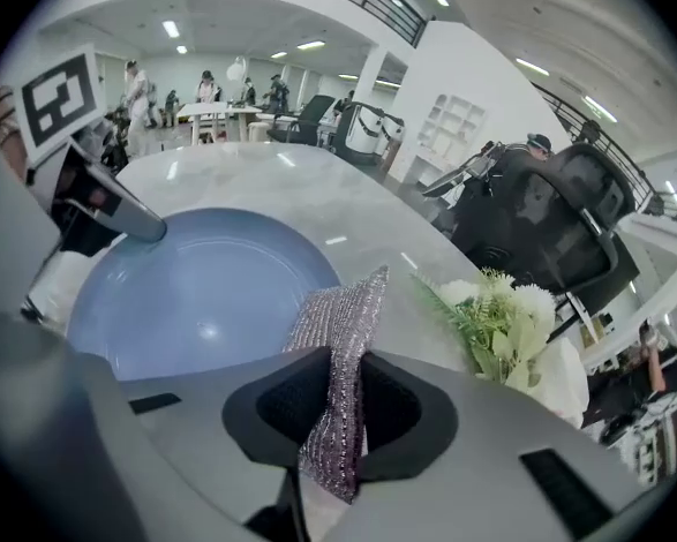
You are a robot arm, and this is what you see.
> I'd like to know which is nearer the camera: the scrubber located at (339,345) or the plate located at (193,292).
the scrubber
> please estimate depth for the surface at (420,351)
16.8 centimetres
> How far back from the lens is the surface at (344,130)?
259.0 centimetres
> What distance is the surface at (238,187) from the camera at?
27.2 centimetres
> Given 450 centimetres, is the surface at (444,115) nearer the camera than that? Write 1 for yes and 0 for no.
1
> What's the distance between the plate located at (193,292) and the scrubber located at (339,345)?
14.6 centimetres
